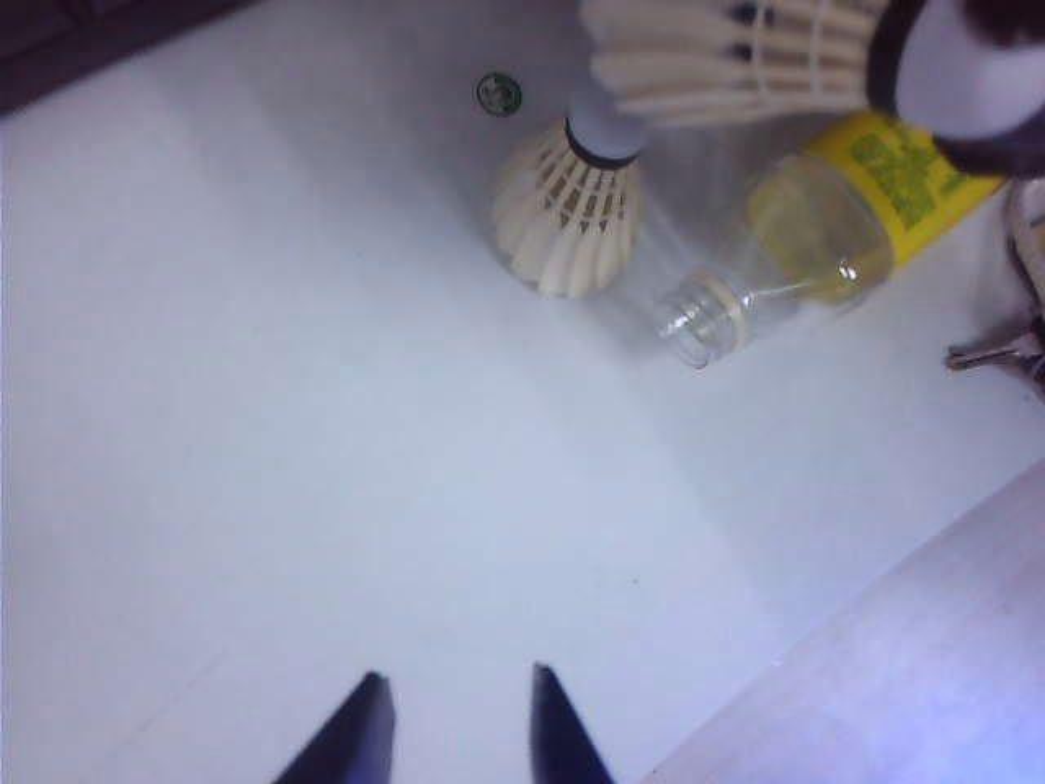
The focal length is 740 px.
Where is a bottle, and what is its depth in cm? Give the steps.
Position in the image: (846, 208)
Edges: (766, 177), (862, 297)
Span in pixels = sqrt((862 - 766)^2 + (297 - 177)^2) = 154 px
True span ≈ 5.4 cm
Depth = focal length * true span / span in pixels = 740 * 5.4 / 154 = 25.9 cm
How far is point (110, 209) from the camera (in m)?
0.26
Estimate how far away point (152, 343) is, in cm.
25.7
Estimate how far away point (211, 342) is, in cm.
26.1
